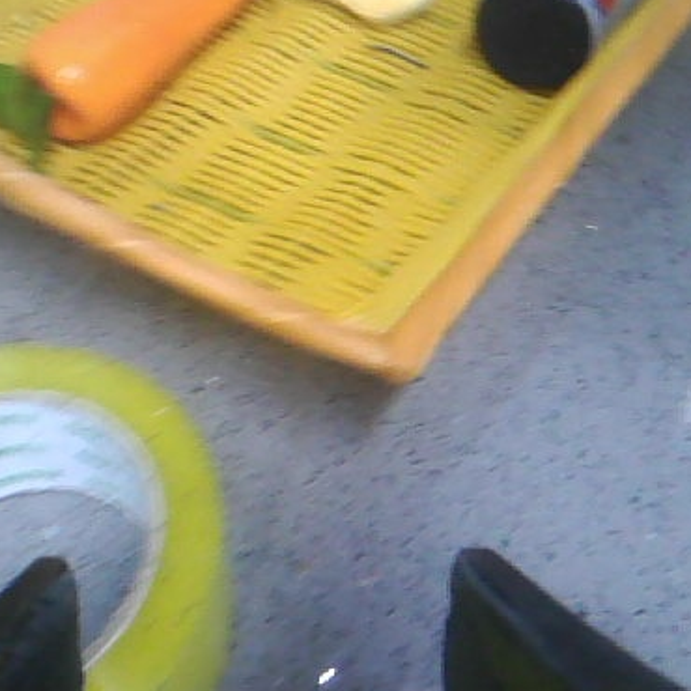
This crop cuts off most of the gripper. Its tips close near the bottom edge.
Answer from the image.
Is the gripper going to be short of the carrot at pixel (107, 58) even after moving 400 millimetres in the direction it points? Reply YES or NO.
NO
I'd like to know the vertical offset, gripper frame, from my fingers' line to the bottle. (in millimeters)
up: 78
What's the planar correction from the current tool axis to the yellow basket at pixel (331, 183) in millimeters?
right: 31; up: 28
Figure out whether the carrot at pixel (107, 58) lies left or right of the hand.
left
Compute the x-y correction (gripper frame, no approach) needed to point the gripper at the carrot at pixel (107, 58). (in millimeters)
left: 48; up: 70
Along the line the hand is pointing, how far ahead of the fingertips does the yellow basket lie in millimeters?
243
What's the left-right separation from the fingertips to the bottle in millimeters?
right: 107
